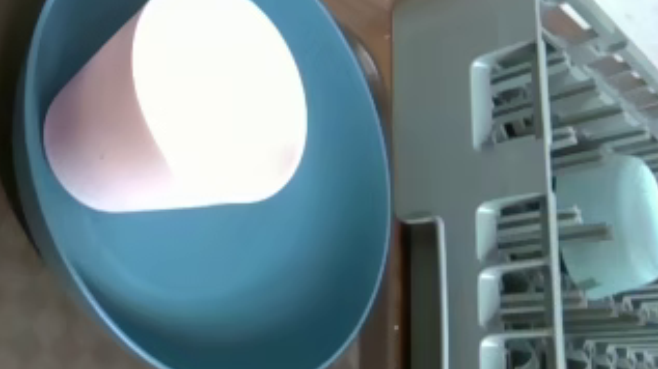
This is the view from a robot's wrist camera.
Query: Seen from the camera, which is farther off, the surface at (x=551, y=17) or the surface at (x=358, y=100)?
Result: The surface at (x=551, y=17).
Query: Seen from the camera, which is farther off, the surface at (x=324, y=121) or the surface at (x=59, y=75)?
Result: The surface at (x=324, y=121).
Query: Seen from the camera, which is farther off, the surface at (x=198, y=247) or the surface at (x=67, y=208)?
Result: The surface at (x=198, y=247).
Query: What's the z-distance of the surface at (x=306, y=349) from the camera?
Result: The camera is 0.306 meters from the surface at (x=306, y=349).
